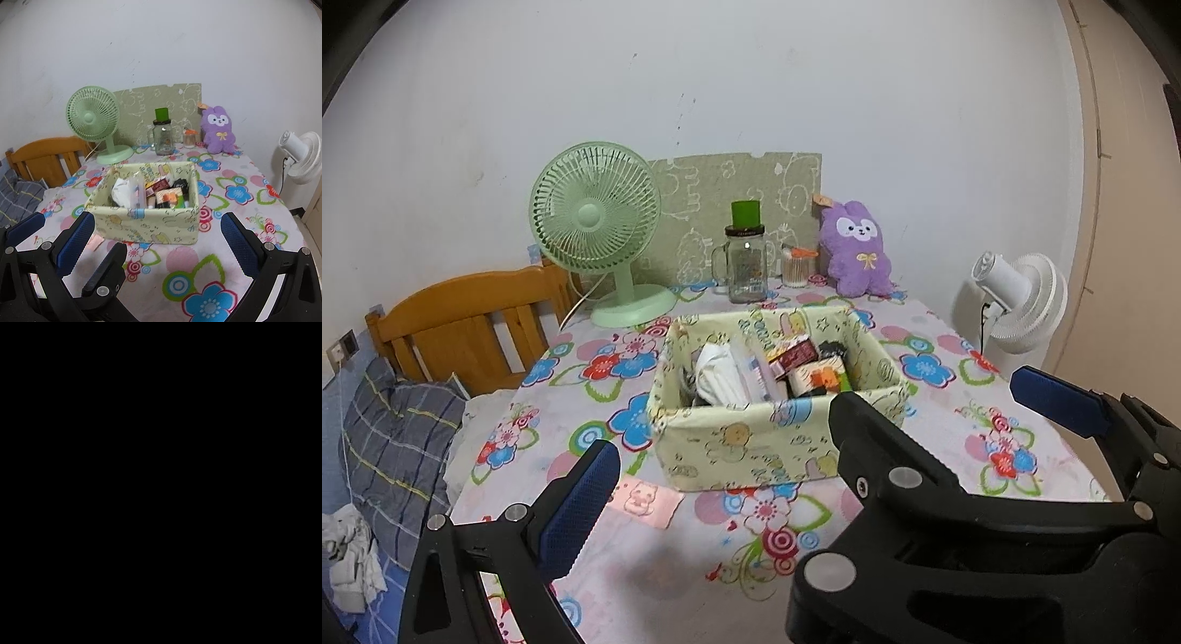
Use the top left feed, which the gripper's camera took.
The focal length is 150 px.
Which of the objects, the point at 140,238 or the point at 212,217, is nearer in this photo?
the point at 140,238

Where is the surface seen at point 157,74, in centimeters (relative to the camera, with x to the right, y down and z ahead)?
(-1.2, -38.5, 60.1)

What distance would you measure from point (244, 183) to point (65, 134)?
89.1cm

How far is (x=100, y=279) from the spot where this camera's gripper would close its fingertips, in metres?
0.077

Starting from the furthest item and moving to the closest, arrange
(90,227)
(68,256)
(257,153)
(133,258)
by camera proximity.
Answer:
(257,153)
(133,258)
(90,227)
(68,256)

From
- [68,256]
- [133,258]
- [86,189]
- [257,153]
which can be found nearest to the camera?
[68,256]

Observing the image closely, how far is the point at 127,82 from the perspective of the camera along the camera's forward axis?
623 mm

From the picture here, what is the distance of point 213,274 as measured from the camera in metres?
0.188

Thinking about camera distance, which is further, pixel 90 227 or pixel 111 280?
pixel 90 227

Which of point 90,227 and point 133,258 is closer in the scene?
point 90,227

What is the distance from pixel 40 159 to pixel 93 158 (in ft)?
1.663

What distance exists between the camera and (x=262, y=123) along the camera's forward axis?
0.650m

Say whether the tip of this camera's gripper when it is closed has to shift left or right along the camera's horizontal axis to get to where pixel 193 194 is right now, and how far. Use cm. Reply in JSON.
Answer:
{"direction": "right", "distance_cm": 5.7}

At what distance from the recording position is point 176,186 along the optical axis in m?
0.322

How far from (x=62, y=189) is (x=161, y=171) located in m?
0.382

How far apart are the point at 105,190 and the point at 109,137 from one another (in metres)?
0.370

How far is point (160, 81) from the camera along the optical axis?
0.615 meters

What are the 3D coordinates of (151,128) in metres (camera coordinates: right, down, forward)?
(-0.046, -0.155, 0.720)

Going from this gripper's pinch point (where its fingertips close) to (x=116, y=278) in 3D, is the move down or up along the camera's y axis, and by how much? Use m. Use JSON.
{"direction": "down", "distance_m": 0.025}

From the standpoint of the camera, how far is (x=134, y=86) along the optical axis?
0.630m

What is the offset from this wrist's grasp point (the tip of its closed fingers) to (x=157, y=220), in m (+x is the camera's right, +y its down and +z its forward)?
(-0.003, 0.047, 0.094)

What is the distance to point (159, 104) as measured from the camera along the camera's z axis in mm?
666

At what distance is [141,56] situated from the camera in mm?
565

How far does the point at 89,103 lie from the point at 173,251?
496 mm

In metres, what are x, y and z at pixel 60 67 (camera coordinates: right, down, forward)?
(-0.529, -0.511, 0.571)

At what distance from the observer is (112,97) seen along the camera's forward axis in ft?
1.541

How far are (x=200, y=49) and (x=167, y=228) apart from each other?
697 mm
